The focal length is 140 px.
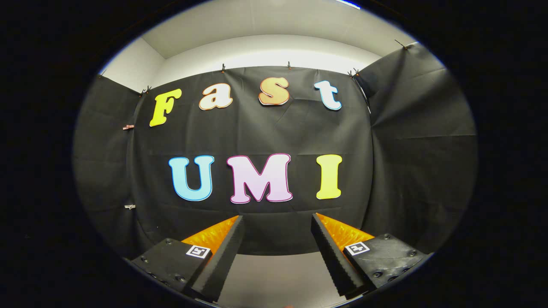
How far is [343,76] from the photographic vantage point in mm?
877

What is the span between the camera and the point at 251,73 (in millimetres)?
793

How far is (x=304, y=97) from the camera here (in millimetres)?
823

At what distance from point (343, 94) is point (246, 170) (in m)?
0.914

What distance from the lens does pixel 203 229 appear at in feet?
2.293

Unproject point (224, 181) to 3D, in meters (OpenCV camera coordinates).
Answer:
(-0.298, 0.140, 0.748)

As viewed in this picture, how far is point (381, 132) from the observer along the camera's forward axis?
75.0 centimetres

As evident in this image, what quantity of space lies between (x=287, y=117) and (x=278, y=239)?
0.871 metres

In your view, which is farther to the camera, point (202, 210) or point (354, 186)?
point (354, 186)

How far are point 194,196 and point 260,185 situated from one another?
0.419 meters

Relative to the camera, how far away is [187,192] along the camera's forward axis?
71.1 centimetres

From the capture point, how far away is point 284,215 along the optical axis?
76.5cm

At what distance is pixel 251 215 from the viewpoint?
74.8 cm

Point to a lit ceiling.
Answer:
(263, 20)

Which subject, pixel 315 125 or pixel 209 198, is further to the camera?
pixel 315 125

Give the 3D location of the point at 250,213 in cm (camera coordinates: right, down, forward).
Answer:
(-15.9, 35.7, 74.9)

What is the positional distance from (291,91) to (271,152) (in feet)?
1.570
